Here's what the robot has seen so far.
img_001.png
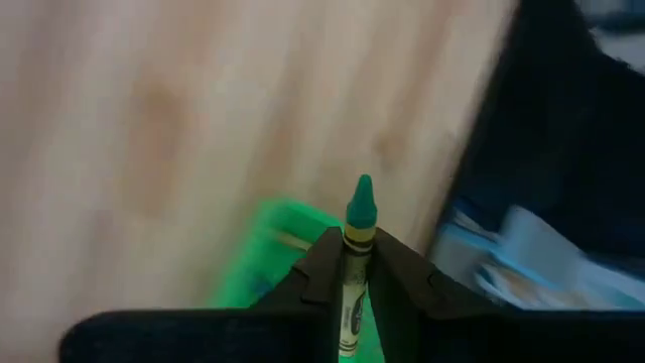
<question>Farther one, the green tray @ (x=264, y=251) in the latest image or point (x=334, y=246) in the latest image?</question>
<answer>green tray @ (x=264, y=251) in the latest image</answer>
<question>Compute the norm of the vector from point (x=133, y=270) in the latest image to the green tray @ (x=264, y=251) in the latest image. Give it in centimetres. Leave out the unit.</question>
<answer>9</answer>
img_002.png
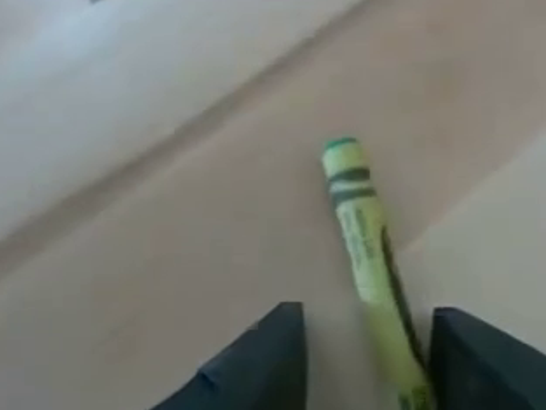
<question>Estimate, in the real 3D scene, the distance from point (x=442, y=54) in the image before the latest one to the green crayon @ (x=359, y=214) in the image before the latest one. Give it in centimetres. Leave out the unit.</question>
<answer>24</answer>
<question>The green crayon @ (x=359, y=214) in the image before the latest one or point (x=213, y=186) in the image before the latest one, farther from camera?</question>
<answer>point (x=213, y=186) in the image before the latest one</answer>
